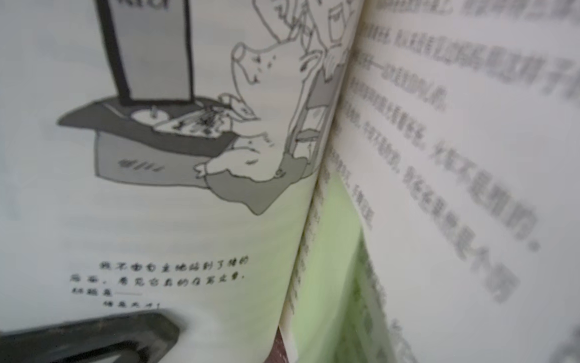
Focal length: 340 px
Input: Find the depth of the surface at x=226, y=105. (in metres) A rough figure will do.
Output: 0.08 m
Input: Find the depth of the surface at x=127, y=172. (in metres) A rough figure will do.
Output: 0.08 m
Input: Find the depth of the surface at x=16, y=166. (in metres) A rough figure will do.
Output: 0.07 m
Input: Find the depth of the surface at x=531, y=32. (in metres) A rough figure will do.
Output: 0.05 m
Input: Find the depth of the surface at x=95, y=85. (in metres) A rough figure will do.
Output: 0.07 m
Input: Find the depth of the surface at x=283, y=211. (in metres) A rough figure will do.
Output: 0.11 m
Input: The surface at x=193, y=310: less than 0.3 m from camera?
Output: Yep
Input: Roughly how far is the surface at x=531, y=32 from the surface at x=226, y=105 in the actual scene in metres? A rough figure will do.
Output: 0.06 m
